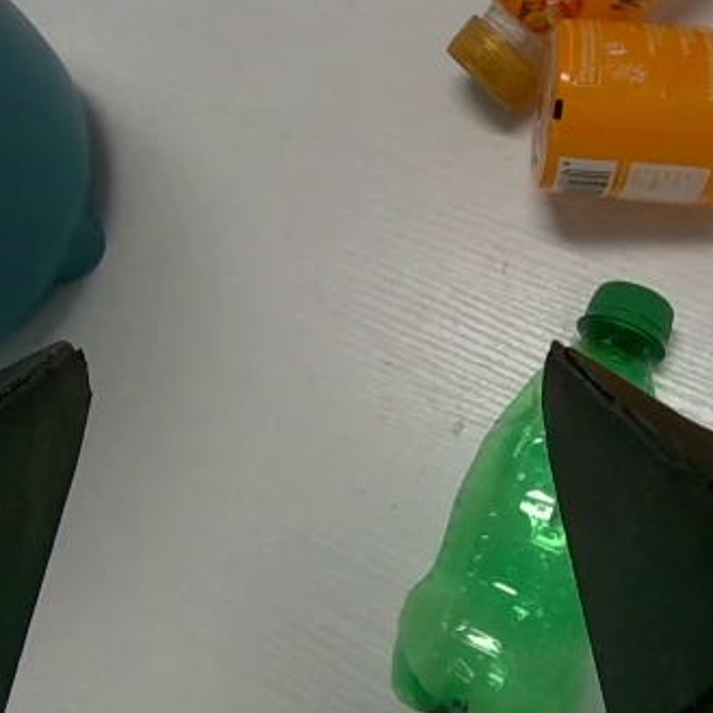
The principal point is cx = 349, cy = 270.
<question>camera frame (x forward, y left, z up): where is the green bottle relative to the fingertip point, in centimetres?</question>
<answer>(10.1, -4.8, -9.6)</answer>
